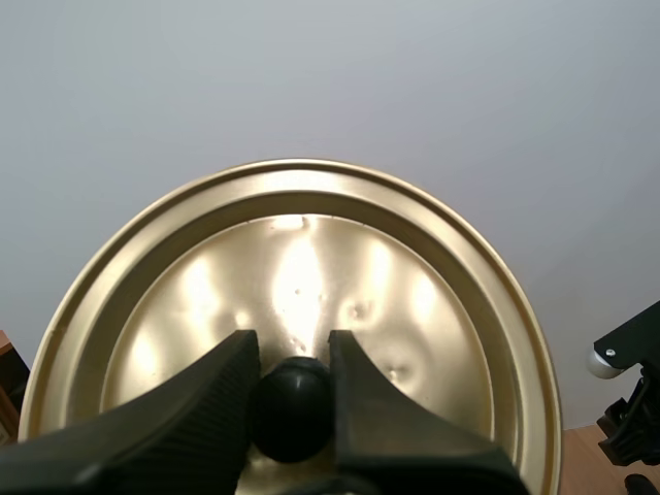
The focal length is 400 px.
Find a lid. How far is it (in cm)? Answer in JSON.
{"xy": [292, 250], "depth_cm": 15.1}
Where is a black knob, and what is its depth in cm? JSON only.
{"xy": [292, 415], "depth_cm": 11.1}
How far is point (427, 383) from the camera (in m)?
0.14
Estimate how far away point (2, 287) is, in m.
0.50
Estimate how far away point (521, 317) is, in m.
0.14
